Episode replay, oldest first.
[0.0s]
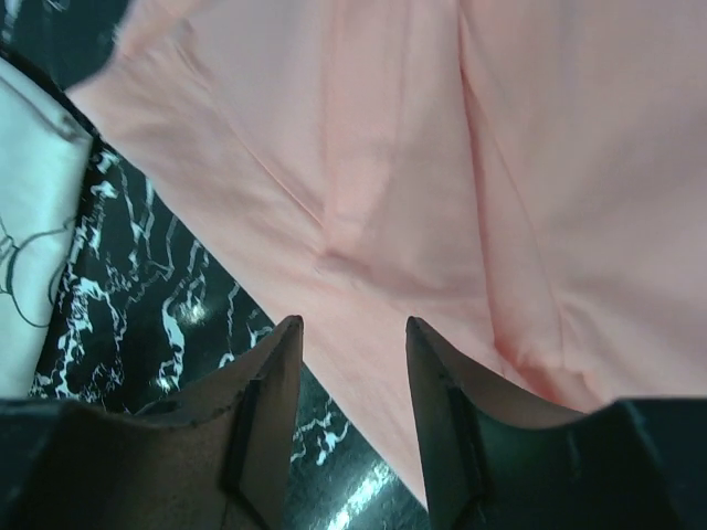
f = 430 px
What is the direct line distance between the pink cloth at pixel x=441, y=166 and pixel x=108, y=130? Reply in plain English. It's about 17.4cm.
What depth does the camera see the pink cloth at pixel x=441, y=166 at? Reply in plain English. Roughly 18.1cm.
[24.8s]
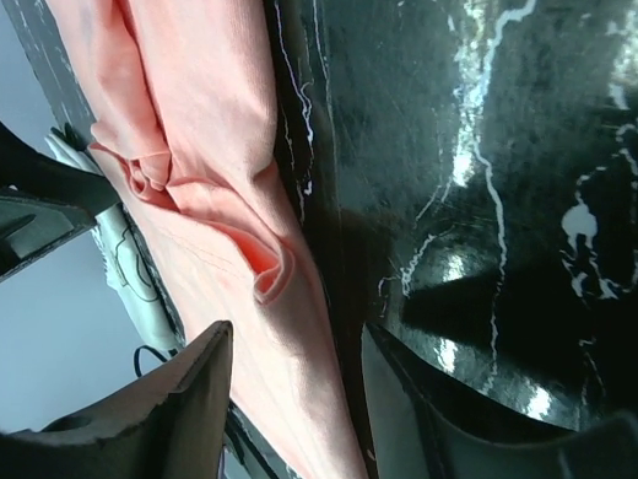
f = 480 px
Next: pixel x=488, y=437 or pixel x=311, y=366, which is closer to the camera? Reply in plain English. Pixel x=488, y=437.
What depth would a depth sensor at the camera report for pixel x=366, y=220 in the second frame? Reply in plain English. I'd say 13.7cm.
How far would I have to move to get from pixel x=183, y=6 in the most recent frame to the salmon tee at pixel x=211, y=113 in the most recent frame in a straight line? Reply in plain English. 3.3cm
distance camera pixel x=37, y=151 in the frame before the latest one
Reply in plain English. 26.9cm, roughly.
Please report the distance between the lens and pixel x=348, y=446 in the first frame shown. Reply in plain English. 25.1cm from the camera.
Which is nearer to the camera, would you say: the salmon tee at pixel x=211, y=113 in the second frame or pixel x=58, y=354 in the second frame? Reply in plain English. It's the salmon tee at pixel x=211, y=113 in the second frame.
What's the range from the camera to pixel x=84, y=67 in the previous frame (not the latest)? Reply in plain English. Roughly 26.7cm from the viewpoint.
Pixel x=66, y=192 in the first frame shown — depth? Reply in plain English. 27.9cm or so.
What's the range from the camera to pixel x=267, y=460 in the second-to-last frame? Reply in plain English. About 9.6cm from the camera.
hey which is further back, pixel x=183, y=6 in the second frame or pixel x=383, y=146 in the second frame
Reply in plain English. That's pixel x=183, y=6 in the second frame.
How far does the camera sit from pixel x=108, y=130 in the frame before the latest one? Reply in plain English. I'd say 22.5cm.
